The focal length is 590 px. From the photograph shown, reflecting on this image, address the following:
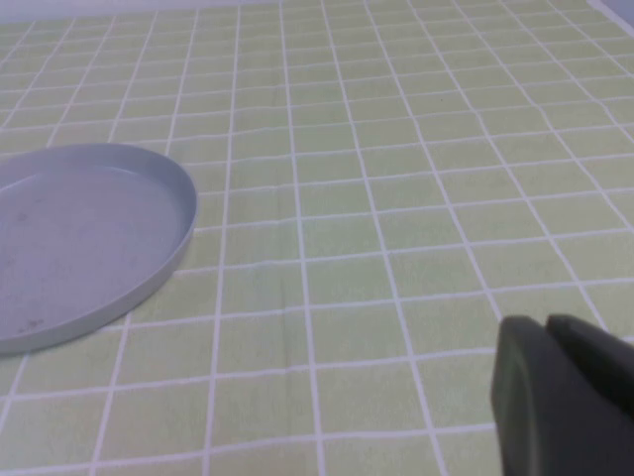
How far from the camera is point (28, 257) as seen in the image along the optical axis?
1.151ft

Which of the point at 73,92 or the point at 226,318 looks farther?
the point at 73,92

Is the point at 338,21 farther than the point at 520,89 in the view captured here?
Yes

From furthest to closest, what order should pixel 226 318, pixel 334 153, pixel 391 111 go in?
pixel 391 111 → pixel 334 153 → pixel 226 318

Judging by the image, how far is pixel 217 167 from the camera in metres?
0.419

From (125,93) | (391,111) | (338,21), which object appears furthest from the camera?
(338,21)

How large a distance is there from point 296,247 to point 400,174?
0.331ft

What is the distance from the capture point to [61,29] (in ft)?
2.085

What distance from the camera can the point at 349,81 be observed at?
51.3 centimetres

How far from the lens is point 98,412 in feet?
0.882

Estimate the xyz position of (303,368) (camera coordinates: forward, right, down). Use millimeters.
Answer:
(282, -2, 58)

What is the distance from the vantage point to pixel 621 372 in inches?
3.59

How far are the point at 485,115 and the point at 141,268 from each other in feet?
0.931

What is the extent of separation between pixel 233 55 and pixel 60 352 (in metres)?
0.359

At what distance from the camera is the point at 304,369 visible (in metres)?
0.282

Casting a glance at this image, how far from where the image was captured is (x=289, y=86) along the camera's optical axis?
0.511 metres

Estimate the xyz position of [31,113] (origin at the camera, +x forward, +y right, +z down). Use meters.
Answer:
(0.492, -0.227, -0.108)

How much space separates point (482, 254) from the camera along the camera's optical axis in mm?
339

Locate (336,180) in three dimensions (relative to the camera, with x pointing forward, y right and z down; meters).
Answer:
(0.401, 0.019, -0.043)

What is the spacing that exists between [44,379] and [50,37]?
0.457 m

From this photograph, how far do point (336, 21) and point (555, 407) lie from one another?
0.594 meters

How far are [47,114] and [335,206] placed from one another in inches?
10.53

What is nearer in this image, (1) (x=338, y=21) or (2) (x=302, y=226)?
(2) (x=302, y=226)
